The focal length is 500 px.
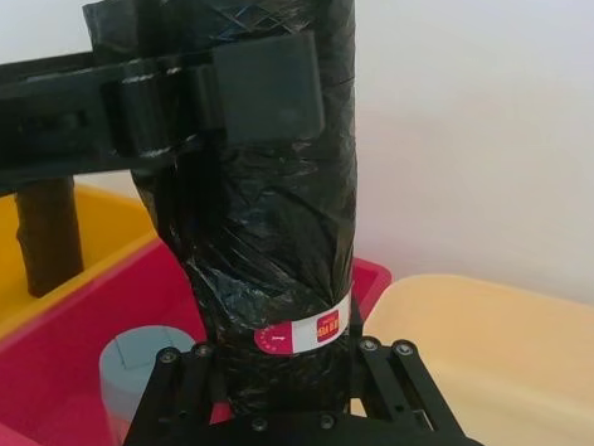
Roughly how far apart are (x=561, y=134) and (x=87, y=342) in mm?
354

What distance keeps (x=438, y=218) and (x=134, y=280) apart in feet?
0.801

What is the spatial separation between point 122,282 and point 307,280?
0.833ft

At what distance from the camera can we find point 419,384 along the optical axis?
141 mm

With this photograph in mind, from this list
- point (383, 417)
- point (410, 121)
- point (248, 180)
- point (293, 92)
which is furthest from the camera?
point (410, 121)

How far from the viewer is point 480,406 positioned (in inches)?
13.81

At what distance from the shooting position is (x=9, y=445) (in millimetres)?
209

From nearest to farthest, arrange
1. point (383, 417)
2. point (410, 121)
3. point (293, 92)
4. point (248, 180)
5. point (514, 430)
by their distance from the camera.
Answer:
1. point (293, 92)
2. point (248, 180)
3. point (383, 417)
4. point (514, 430)
5. point (410, 121)

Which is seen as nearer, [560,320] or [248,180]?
[248,180]

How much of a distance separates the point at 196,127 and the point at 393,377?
91 millimetres

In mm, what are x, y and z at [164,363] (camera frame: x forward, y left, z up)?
(145, 39, -41)

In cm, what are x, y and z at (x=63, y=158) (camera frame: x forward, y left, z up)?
(8.0, 3.9, 1.1)

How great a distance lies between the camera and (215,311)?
135mm

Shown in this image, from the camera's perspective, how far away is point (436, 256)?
1.391 feet

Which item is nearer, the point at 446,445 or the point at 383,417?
the point at 446,445

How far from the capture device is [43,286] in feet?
1.290

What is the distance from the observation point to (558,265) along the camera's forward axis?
39.1 cm

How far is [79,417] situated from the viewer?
1.007 feet

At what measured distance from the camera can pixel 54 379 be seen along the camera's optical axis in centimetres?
30.1

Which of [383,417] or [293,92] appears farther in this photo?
[383,417]

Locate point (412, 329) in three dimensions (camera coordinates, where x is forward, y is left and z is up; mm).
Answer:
(363, -81, -75)

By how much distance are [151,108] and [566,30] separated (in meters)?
0.331
